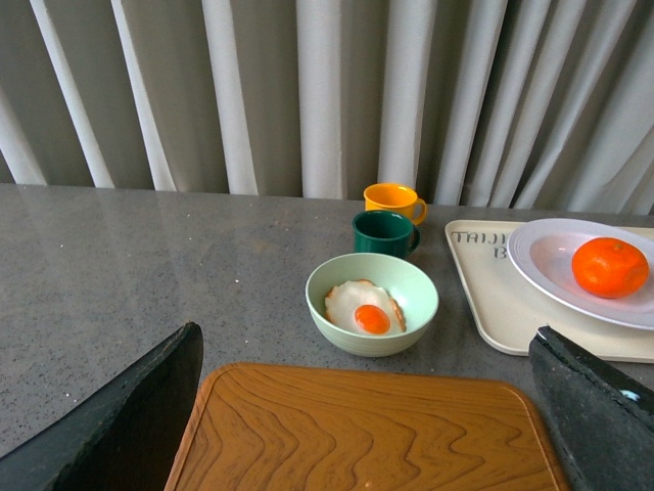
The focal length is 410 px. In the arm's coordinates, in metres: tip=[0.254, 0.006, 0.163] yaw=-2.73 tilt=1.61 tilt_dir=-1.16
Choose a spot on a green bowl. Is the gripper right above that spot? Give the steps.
Green bowl: at (391, 273)
Spot straight below the gripper: below the picture
Offset right in the picture ≈ 0.068 m
Offset up in the picture ≈ 0.309 m
Picture right, in the arm's axes = (cos(yaw), sin(yaw)) = (cos(-2.73), sin(-2.73)) = (-0.916, -0.400)
Picture up, in the arm's axes = (-sin(yaw), cos(yaw)) = (0.400, -0.916)
Move = offset right * picture right + offset up * picture up = 0.068 * (-0.916, -0.400) + 0.309 * (0.400, -0.916) = (0.061, -0.310) m
Target = tip + move = (0.254, 0.006) + (0.061, -0.310) = (0.315, -0.304) m
Distance to move = sqrt(0.061^2 + (-0.310)^2) = 0.316 m
Lined up (within 0.02 m)? 0.316 >= 0.02, so no
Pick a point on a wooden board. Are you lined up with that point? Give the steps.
Wooden board: at (271, 427)
Spot straight below the gripper: below the picture
Offset right in the picture ≈ -0.047 m
Offset up in the picture ≈ 0.140 m
Picture right, in the arm's axes = (cos(yaw), sin(yaw)) = (cos(-2.73), sin(-2.73)) = (-0.916, -0.400)
Picture up, in the arm's axes = (-sin(yaw), cos(yaw)) = (0.400, -0.916)
Move = offset right * picture right + offset up * picture up = -0.047 * (-0.916, -0.400) + 0.140 * (0.400, -0.916) = (0.099, -0.109) m
Target = tip + move = (0.254, 0.006) + (0.099, -0.109) = (0.353, -0.103) m
Distance to move = sqrt(0.099^2 + (-0.109)^2) = 0.147 m
Lined up (within 0.02 m)? 0.147 >= 0.02, so no
